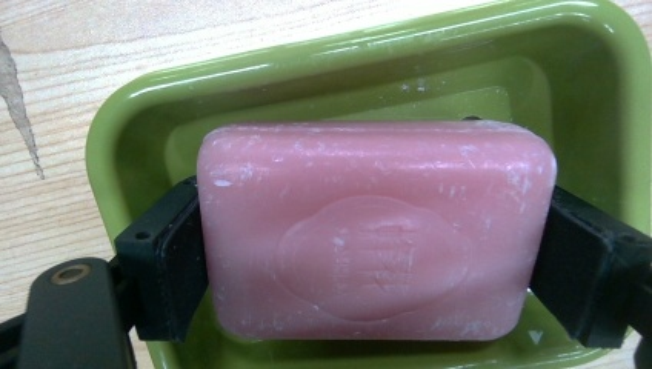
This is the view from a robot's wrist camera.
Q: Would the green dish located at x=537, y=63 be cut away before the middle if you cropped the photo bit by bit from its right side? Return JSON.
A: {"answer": "yes"}
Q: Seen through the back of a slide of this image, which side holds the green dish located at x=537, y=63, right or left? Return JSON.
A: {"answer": "left"}
